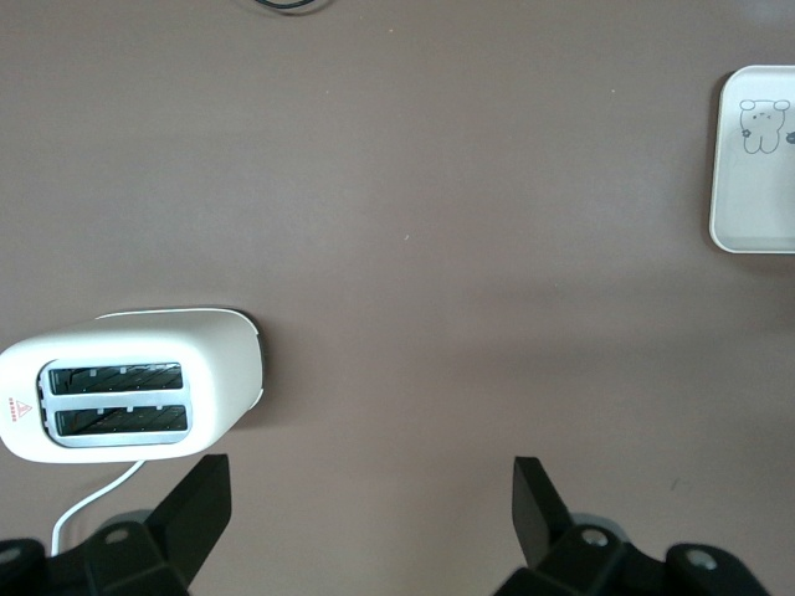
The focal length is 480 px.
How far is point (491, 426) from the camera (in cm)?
62.4
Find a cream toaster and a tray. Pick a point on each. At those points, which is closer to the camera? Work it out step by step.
Cream toaster: pixel (126, 386), depth ≈ 47.8 cm
Tray: pixel (758, 163), depth ≈ 58.2 cm
Compare the depths: 47.8 < 58.2
Closer: cream toaster
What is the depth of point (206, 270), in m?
0.60
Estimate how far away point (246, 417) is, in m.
0.62
